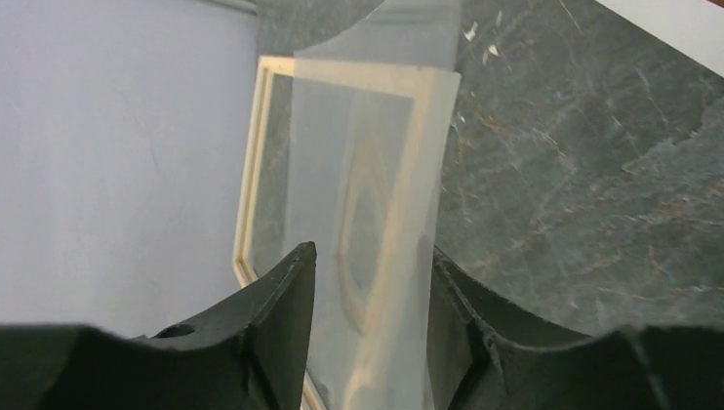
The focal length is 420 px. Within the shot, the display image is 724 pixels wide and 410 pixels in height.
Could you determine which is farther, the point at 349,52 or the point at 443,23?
the point at 349,52

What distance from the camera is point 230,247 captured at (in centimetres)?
72.7

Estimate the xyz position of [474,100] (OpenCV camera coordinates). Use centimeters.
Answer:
(6.7, -6.2, 24.7)

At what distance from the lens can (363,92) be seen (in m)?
0.366

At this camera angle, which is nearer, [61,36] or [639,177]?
[639,177]

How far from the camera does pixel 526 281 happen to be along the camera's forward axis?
20.8cm

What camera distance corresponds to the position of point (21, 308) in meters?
0.585

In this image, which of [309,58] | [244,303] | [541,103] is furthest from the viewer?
[309,58]

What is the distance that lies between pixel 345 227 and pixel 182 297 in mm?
423

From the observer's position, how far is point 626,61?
0.553ft

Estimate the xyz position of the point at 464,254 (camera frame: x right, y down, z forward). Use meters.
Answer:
(0.061, 0.029, 0.247)

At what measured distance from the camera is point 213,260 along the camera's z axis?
2.332 feet

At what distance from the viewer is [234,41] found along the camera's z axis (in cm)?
78.4

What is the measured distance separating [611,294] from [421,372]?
0.476 feet

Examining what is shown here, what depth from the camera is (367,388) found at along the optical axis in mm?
337

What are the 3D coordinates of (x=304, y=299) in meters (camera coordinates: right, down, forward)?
(-0.015, 0.024, 0.110)

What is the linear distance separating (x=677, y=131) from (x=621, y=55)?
4.1 centimetres

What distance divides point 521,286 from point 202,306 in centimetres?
60.4

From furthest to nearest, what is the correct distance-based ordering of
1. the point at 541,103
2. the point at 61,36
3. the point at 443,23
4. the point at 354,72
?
the point at 61,36 > the point at 354,72 > the point at 443,23 > the point at 541,103

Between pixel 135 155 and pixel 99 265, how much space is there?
177 millimetres

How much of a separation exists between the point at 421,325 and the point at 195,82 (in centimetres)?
63.9

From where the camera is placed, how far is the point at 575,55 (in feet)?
0.623

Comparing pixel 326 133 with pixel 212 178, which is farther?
pixel 212 178
